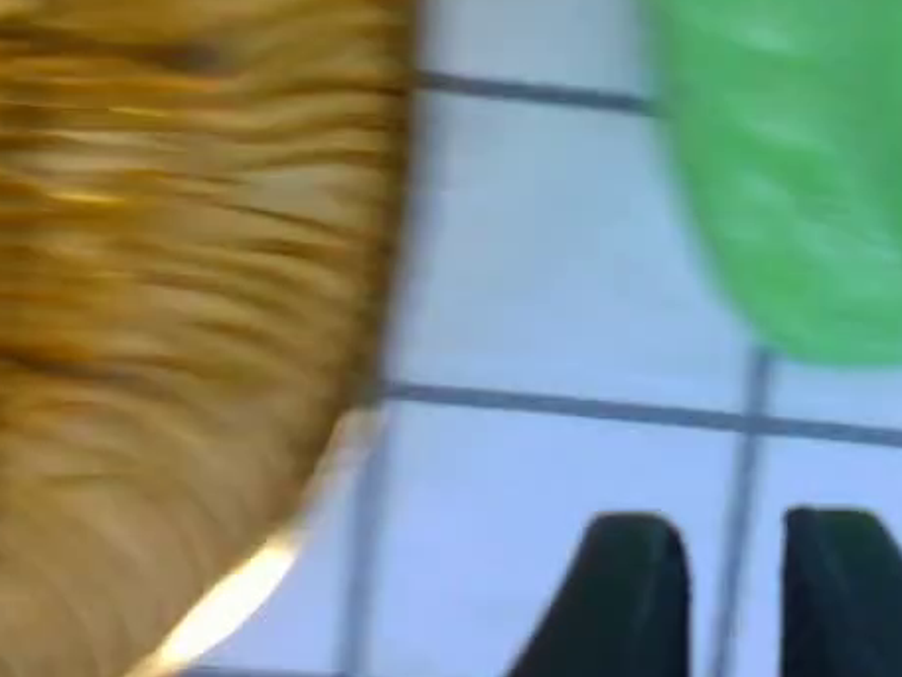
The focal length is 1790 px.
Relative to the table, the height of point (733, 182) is 0.8 inches.
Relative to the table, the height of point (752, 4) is 0.9 inches.
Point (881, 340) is 0.8 inches above the table.
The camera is 8.7 inches above the table.
